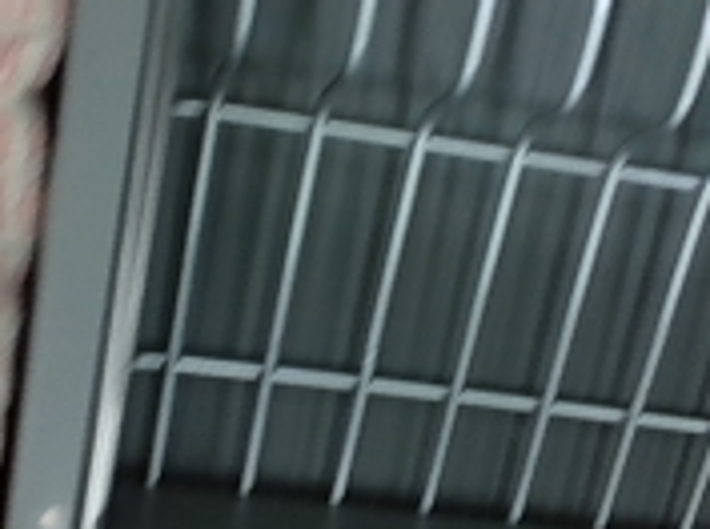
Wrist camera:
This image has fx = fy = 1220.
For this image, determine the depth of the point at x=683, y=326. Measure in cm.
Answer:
41.7 cm
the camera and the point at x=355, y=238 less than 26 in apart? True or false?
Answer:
True
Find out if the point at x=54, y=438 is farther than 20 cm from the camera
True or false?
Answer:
True
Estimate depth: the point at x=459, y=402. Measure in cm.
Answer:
40.5 cm
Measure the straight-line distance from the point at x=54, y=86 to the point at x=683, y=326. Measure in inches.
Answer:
9.1 in
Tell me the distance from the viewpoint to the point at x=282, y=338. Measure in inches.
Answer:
15.6 in
